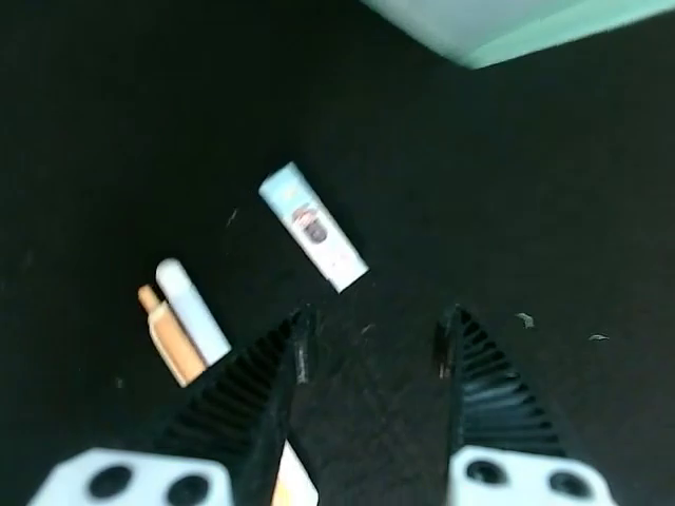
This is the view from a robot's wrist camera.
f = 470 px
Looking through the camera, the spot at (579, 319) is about 27 cm away.
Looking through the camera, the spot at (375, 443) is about 25 cm away.
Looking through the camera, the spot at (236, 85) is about 22 cm away.
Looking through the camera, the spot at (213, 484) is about 7 cm away.
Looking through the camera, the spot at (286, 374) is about 11 cm away.
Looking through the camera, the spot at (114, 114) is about 21 cm away.
